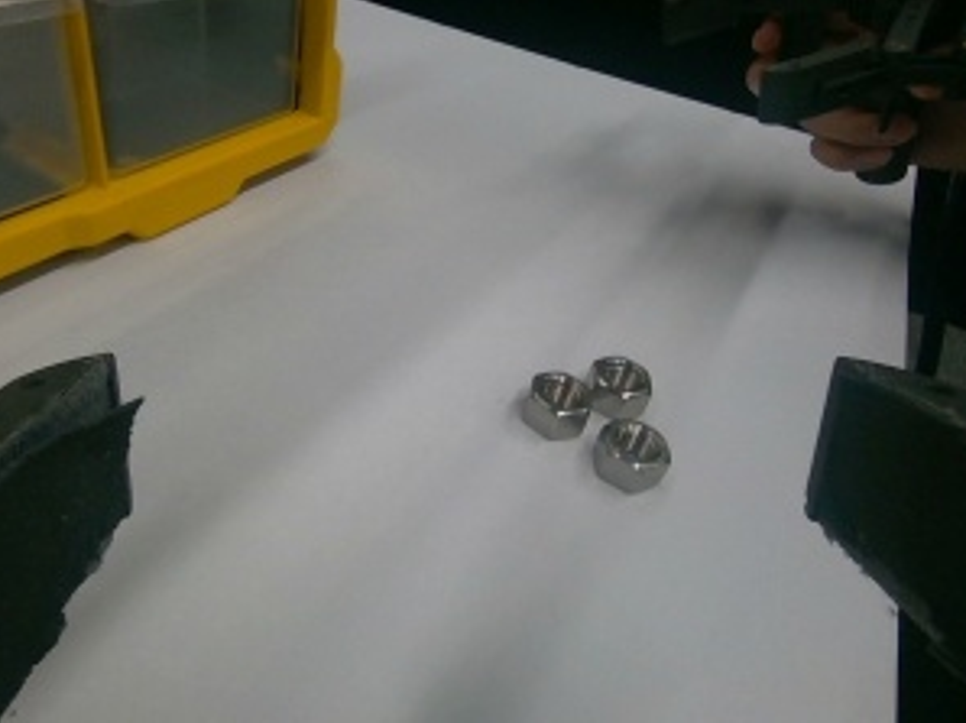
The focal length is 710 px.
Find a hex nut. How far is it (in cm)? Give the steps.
Location: (620, 384)
Endpoints: (591, 387), (649, 387)
Size in the image = 649 - 591 = 58 px
Physical size ≈ 2.1 cm
Distance from the camera = focal length × physical size / size in the image = 710 × 2.1 / 58 = 25.7 cm
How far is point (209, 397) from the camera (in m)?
0.23
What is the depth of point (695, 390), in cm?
27.0
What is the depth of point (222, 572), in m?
0.18
